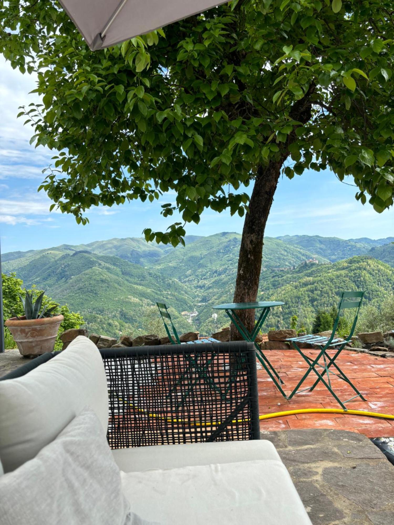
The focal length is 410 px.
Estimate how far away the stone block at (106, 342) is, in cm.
577.3
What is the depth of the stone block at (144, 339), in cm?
580.5
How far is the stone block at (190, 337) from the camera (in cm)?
585.5
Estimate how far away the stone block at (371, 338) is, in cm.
576.2
